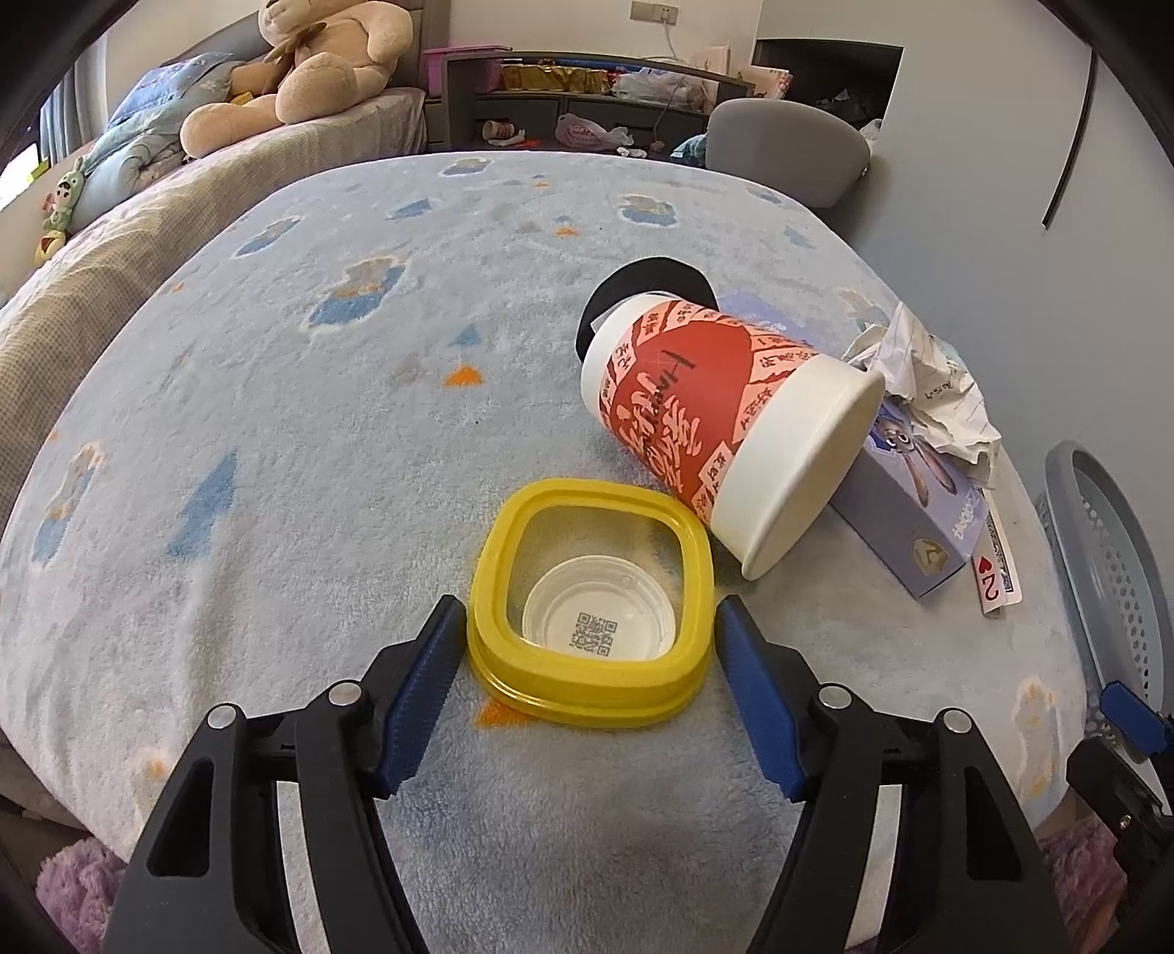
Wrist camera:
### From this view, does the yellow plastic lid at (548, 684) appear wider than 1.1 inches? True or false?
true

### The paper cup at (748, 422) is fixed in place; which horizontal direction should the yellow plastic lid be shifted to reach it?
right

